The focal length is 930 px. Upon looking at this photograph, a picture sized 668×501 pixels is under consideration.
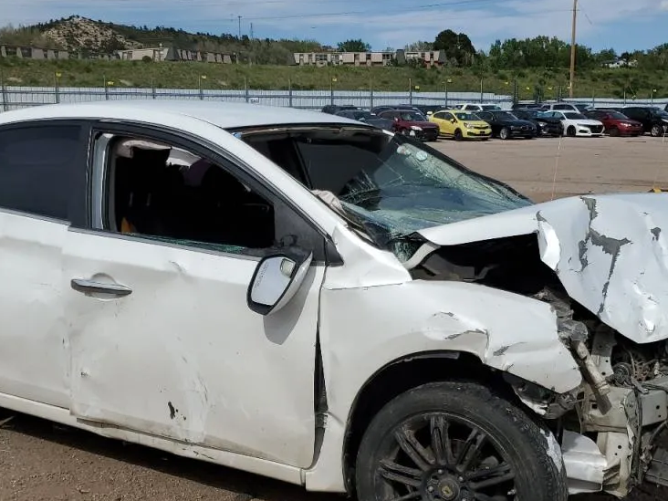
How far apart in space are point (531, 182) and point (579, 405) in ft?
55.4

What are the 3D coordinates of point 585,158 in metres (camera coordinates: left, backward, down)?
(-7.67, -28.74, -2.79)

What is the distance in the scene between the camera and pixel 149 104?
14.6 ft

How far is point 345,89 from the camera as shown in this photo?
72.4 metres

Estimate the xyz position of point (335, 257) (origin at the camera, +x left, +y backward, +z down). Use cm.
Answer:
(-1, -359, 3)

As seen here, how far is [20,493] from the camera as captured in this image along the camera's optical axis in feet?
14.1

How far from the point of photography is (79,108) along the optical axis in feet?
14.9

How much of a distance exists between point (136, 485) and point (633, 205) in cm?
258

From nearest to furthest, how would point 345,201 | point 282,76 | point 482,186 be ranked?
point 345,201 < point 482,186 < point 282,76

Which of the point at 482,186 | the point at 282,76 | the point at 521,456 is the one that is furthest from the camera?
the point at 282,76

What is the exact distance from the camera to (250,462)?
3.80m

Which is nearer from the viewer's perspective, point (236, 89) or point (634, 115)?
point (634, 115)

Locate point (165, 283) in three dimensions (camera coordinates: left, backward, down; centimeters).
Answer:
(70, -387, 14)

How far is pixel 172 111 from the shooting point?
429 centimetres

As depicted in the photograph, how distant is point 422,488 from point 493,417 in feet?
1.36

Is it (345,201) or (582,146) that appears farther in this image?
(582,146)

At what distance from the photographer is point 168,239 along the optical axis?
405 centimetres

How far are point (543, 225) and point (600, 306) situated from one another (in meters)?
0.37

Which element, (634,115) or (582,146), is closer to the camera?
(582,146)

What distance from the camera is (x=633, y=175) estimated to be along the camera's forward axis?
72.4 ft

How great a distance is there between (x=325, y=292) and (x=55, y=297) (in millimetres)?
1381

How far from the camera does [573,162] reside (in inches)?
1048

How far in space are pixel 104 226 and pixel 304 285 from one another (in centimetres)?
112
